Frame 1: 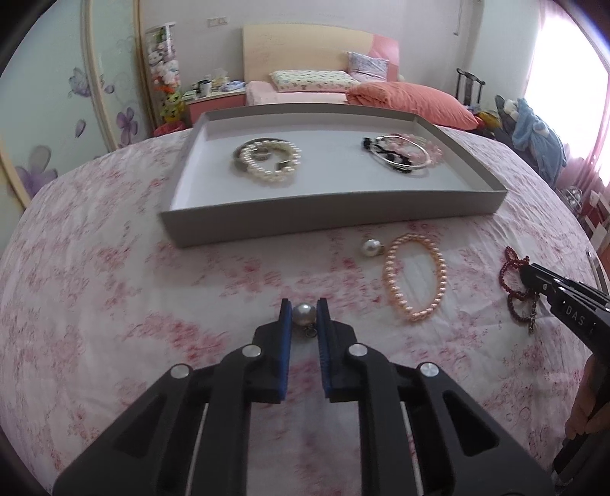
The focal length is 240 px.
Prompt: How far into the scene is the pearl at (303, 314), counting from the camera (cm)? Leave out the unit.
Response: 12.1

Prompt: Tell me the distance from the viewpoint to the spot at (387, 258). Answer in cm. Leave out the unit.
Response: 15.7

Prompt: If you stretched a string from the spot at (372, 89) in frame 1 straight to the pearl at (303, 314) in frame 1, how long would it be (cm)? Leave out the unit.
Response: 136.3

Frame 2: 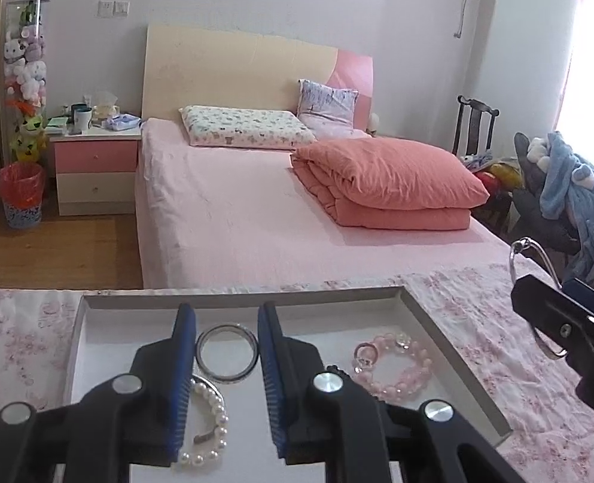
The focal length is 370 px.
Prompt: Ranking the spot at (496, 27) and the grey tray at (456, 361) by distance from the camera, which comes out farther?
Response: spot at (496, 27)

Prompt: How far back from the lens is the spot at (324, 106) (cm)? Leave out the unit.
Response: 215.7

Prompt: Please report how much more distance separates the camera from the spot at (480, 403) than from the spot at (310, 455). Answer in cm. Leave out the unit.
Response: 21.2

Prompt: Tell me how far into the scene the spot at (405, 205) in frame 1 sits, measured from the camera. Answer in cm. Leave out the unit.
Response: 16.3

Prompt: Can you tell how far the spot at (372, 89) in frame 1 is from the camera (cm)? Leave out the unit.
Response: 104.5

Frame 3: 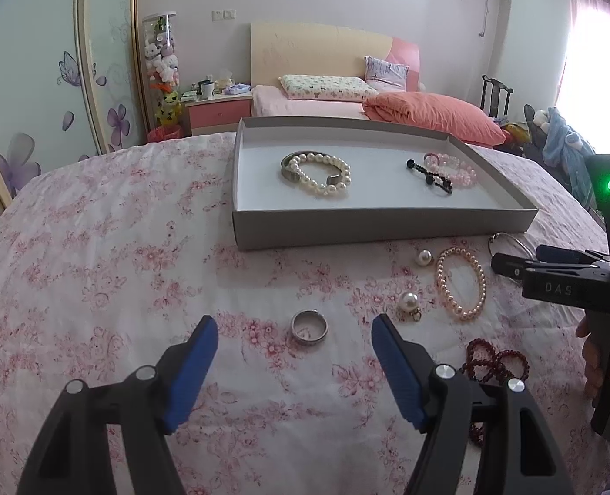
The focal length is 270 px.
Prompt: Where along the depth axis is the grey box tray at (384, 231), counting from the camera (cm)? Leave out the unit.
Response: 19.8

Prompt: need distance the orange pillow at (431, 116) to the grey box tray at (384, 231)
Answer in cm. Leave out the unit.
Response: 117.6

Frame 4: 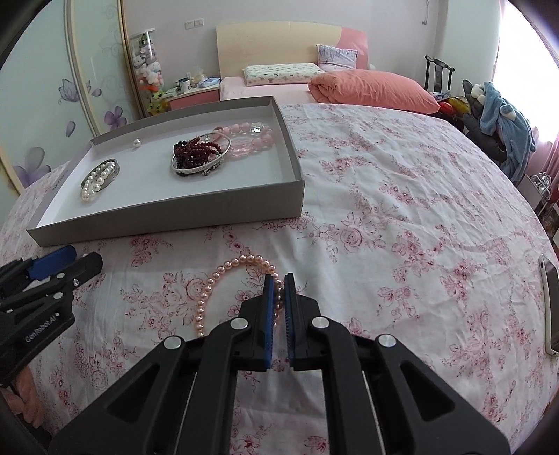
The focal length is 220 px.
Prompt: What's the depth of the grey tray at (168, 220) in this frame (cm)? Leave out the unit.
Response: 14.4

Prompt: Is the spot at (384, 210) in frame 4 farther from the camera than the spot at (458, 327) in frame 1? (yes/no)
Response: Yes.

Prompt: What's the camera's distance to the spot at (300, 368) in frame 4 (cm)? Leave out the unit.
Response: 6.3

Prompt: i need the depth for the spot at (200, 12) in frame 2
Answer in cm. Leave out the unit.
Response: 174.8

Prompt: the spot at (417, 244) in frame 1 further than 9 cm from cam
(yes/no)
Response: Yes.

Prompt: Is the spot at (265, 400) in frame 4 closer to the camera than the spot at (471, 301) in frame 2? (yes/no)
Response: Yes.

